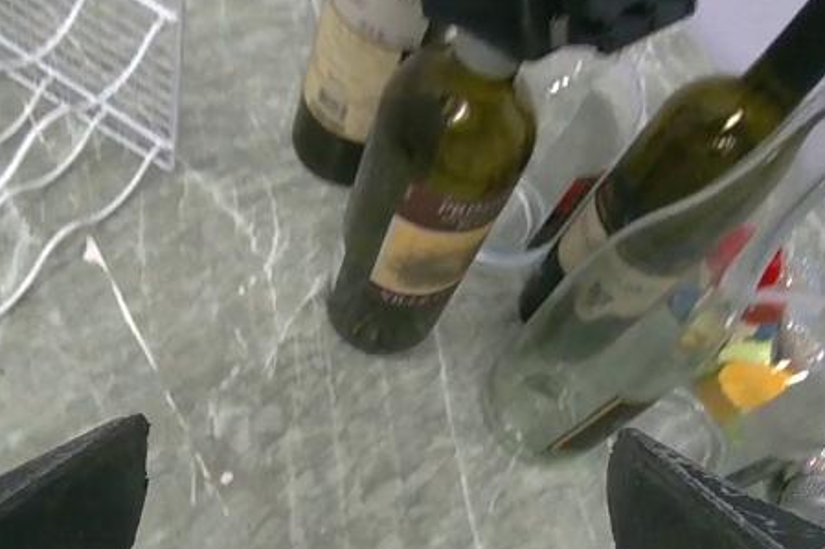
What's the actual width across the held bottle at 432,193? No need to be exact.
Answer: 7 centimeters
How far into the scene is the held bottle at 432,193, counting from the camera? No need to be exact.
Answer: 36 centimeters
